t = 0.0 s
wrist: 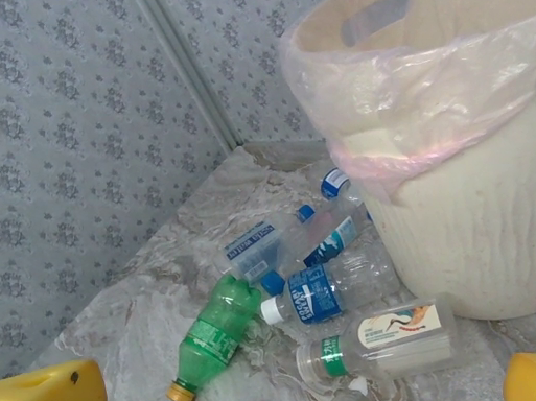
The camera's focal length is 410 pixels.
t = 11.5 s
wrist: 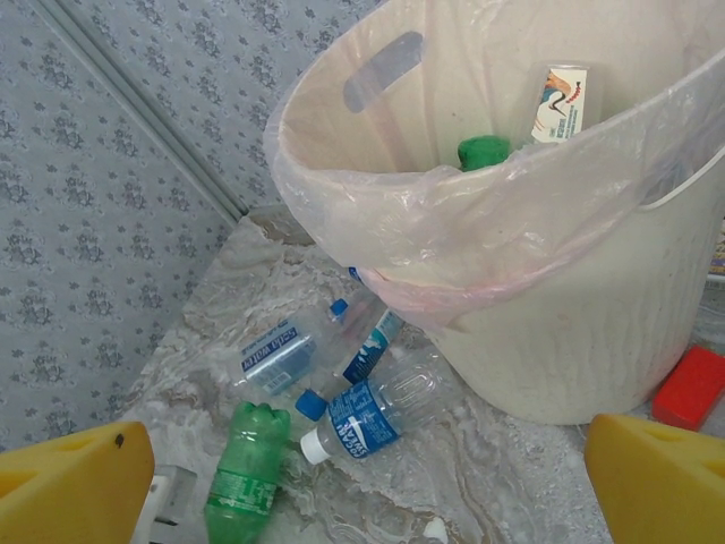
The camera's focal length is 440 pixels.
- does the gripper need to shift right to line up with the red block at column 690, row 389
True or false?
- true
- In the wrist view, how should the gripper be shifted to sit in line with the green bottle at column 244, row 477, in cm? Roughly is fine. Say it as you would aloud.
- left by eleven centimetres and down by twenty-eight centimetres
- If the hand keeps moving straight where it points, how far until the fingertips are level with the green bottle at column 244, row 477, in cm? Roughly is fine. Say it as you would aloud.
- twenty-three centimetres
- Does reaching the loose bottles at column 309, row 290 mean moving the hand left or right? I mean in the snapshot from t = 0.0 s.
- right
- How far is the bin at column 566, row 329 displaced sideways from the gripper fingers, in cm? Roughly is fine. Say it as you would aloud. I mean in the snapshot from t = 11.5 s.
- right by eleven centimetres
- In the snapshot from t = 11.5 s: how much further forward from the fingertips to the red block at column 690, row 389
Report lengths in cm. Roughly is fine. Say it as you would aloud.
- nineteen centimetres
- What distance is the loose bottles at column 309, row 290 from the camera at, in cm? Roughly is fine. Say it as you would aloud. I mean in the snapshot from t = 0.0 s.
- forty-six centimetres
